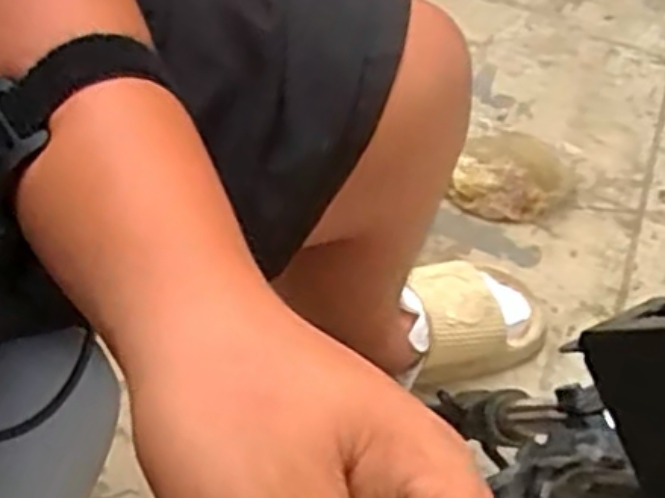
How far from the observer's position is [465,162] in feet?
3.498

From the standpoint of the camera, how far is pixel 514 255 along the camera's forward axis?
3.381 feet

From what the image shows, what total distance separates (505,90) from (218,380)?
1.012 meters

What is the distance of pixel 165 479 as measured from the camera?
22.2cm

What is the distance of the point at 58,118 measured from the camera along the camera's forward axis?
0.286 m

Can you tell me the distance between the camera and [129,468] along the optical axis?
87.5 cm

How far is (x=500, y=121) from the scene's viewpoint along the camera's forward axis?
1102 millimetres

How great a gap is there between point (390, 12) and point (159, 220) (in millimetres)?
257

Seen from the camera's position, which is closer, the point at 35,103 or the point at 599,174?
the point at 35,103

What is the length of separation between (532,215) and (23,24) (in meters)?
0.830

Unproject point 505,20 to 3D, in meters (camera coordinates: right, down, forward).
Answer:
(0.223, -0.299, 1.225)

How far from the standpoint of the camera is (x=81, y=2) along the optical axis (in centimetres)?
30.2

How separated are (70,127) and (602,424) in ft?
1.331

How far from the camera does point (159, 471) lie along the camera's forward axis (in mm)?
223

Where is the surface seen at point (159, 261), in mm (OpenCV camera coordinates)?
(-47, 3, 251)

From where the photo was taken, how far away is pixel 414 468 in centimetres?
21.7

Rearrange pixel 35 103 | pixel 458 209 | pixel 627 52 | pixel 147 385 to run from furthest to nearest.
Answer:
pixel 627 52 > pixel 458 209 > pixel 35 103 > pixel 147 385

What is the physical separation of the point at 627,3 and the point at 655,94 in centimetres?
14.7

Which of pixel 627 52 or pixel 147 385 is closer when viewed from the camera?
pixel 147 385

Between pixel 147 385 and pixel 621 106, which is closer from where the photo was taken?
pixel 147 385

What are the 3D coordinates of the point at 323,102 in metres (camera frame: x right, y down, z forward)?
(-0.005, -0.072, 0.455)

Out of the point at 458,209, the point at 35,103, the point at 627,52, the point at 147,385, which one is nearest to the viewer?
the point at 147,385

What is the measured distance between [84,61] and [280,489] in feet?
0.517
